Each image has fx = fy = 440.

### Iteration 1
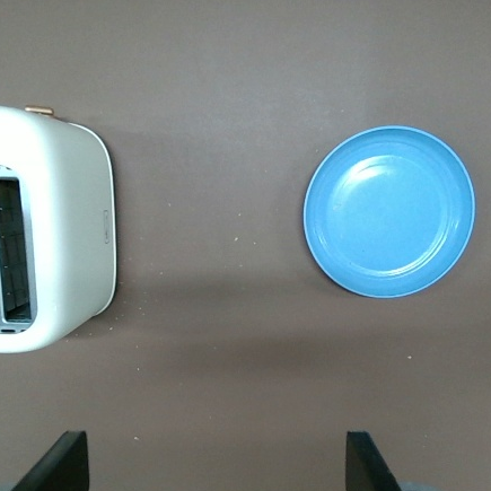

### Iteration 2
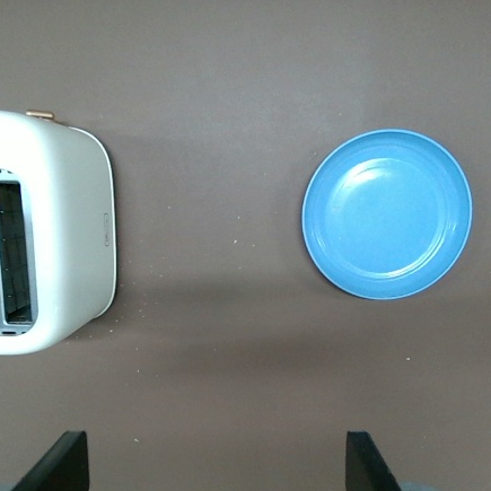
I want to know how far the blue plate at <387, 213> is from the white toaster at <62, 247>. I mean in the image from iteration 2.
About 37 cm.

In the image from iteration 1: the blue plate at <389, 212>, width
Probably around 20 cm.

